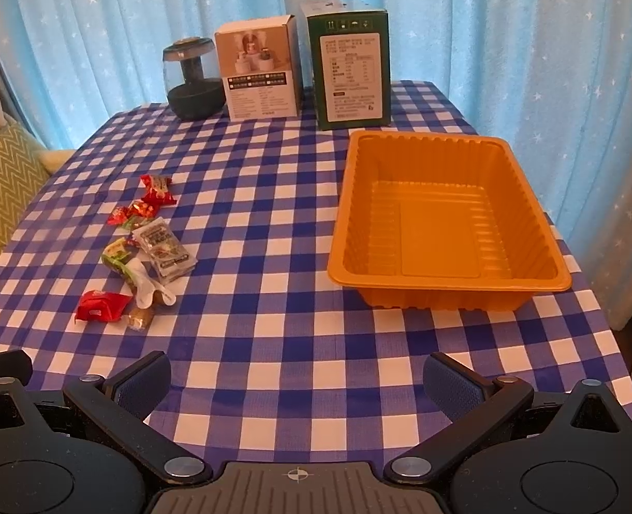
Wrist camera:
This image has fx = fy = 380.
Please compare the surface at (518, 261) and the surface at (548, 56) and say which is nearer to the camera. The surface at (518, 261)
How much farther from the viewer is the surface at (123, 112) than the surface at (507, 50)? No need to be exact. 130mm
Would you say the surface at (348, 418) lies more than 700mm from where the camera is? No
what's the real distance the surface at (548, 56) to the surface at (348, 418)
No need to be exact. 891mm
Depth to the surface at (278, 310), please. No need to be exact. 376mm
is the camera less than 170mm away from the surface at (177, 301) No
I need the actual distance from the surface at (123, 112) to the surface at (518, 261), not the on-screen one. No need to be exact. 940mm
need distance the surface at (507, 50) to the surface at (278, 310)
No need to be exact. 808mm
